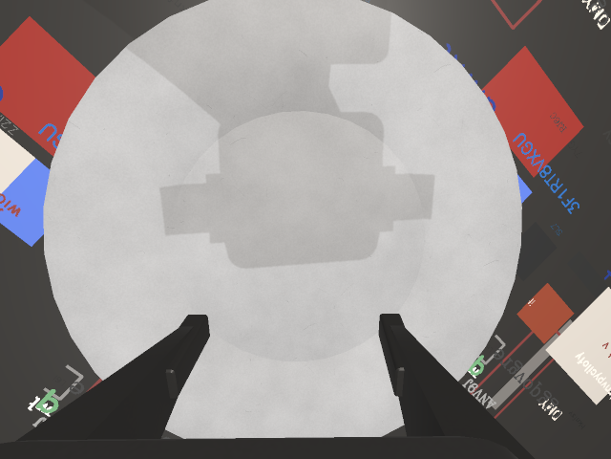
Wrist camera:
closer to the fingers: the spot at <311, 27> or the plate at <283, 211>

the plate

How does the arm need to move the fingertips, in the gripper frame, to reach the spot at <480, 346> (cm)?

right by 10.1 centimeters, then down by 5.7 centimeters, then forward by 6.6 centimeters

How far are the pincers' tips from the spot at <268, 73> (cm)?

12.0 centimeters

